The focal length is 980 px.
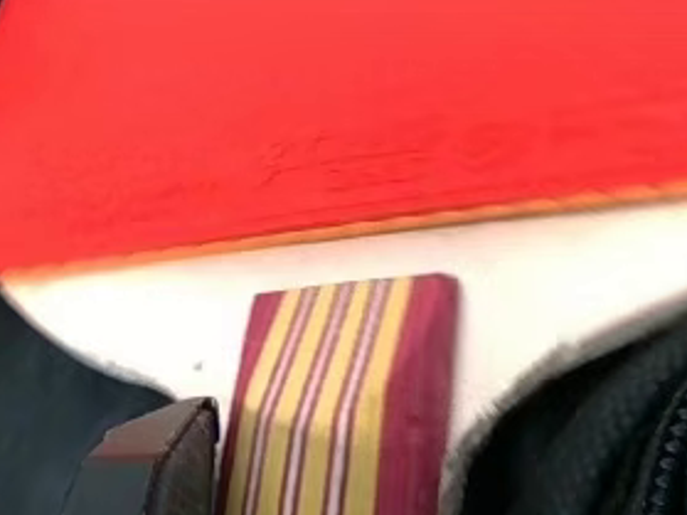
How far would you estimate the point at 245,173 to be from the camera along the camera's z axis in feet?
0.390

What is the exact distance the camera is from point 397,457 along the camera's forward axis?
3.37 inches

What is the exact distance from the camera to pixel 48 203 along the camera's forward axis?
5.14 inches

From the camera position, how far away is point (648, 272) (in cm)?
9.9

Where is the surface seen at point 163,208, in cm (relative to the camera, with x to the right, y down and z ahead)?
(-2.2, -0.6, 12.2)

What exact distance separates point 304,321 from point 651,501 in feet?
0.122

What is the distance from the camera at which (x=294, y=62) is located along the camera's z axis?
12.4 cm

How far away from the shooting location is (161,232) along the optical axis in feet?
0.393

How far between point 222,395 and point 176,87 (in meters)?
0.048

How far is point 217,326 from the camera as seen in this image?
0.350 ft

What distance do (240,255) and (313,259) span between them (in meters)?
0.010

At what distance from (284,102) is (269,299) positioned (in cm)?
3.0

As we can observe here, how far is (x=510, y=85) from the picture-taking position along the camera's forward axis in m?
0.117

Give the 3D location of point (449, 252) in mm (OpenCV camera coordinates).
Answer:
(12, 0, 110)

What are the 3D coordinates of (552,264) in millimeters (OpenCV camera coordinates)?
(23, 1, 107)

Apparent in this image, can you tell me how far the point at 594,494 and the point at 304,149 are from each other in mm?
55

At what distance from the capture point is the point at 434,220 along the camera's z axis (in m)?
0.113
